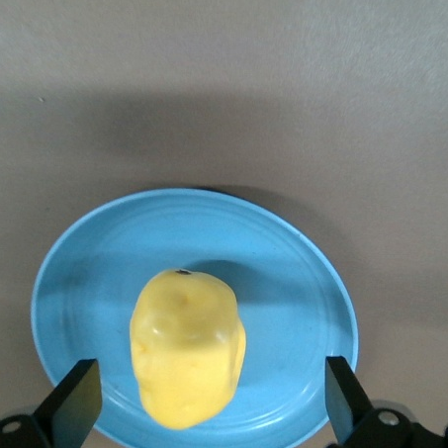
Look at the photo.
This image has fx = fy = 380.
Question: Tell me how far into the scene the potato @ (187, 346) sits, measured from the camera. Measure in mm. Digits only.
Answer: 198

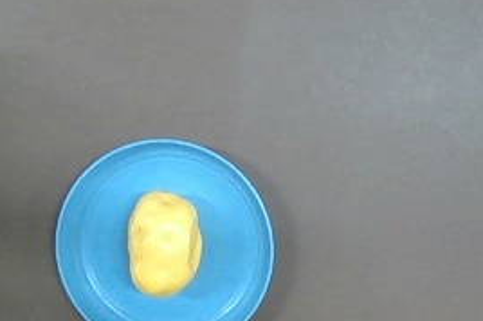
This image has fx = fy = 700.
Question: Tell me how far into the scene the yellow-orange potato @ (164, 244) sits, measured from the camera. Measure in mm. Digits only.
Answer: 593

